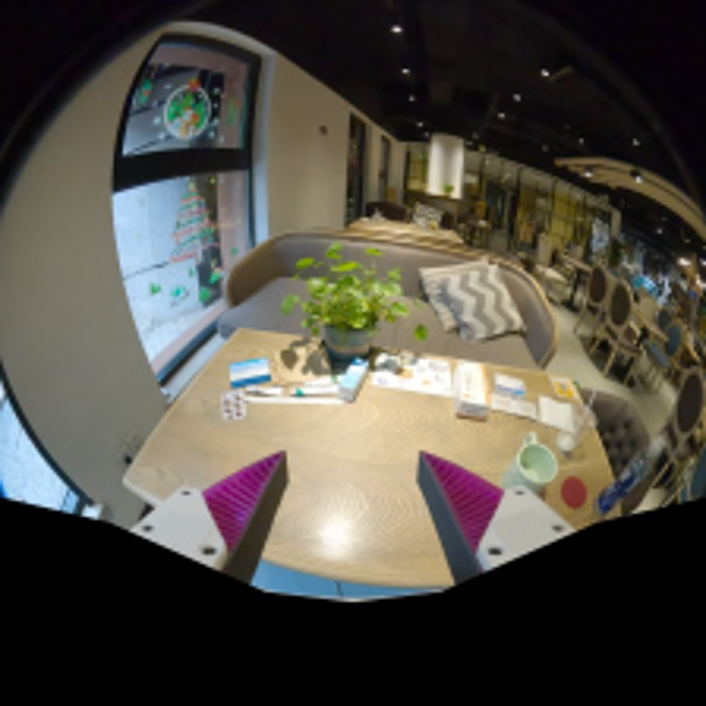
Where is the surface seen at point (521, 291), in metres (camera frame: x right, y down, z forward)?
(0.983, -0.353, 1.380)

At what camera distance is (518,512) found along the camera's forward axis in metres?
0.076

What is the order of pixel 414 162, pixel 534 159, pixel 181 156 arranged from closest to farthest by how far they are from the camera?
pixel 181 156 → pixel 534 159 → pixel 414 162

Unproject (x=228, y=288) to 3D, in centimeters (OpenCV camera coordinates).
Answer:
(-67.2, -33.6, 133.3)

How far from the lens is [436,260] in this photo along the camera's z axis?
60.11 inches

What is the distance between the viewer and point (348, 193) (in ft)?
12.253

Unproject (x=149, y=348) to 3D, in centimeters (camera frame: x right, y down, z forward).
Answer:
(-99.4, -1.6, 105.9)

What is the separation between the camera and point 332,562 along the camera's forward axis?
336mm

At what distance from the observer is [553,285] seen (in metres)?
4.024

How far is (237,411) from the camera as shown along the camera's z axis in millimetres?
588

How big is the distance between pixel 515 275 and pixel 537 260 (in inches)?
103.10

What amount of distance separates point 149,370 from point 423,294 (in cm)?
148.5

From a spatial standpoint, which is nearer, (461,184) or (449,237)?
(449,237)

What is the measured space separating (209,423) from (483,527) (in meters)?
0.613

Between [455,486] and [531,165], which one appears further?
[531,165]

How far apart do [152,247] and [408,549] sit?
1.460 metres

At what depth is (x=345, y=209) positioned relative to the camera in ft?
10.943

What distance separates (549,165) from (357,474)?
674.3 centimetres

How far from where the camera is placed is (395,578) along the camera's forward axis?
0.314 meters

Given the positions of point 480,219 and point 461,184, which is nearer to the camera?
point 461,184

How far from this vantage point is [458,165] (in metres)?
3.936

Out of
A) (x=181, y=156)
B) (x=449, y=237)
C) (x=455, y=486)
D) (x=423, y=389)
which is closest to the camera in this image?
(x=455, y=486)

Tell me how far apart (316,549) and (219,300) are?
1.596 m
